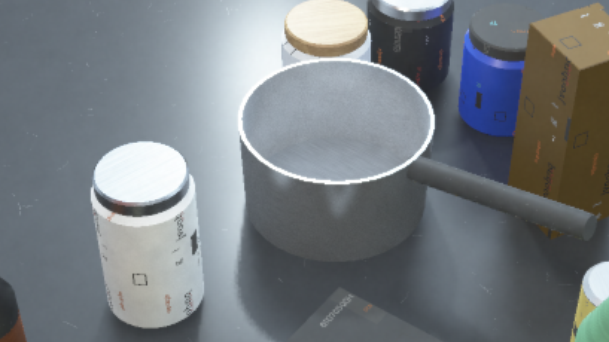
In this photo, of the spot at pixel (163,255) and the jar at (495,67), the more distant one is the jar at (495,67).
From the viewpoint of this photo, the spot at pixel (329,95) is 116.7 cm away.
The z-distance from the camera to the spot at pixel (381,260) is 108.3 cm.
